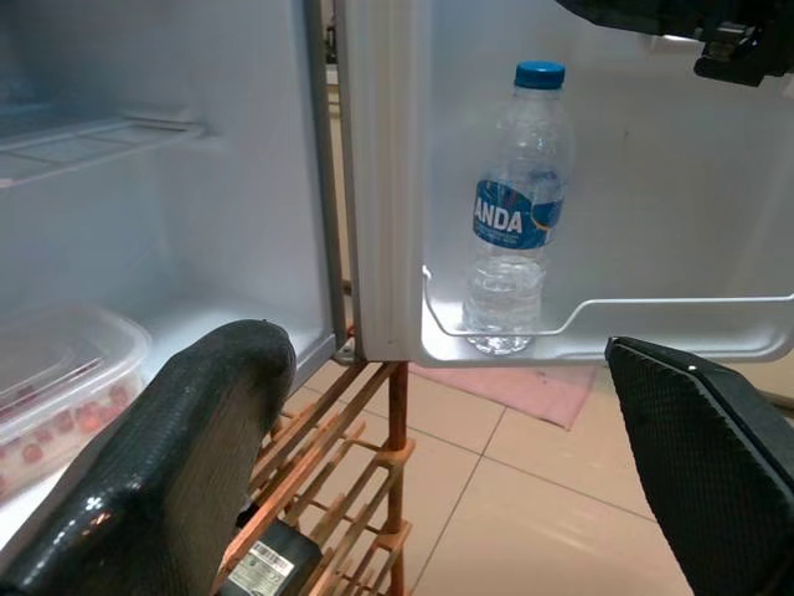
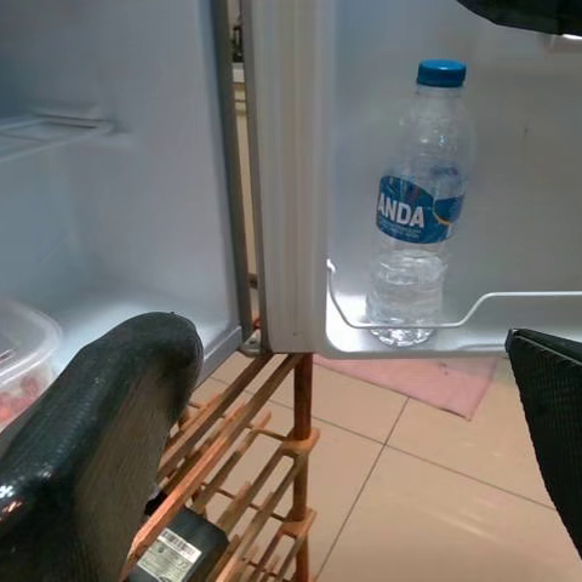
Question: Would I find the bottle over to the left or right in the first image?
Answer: right

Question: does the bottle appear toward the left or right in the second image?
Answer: right

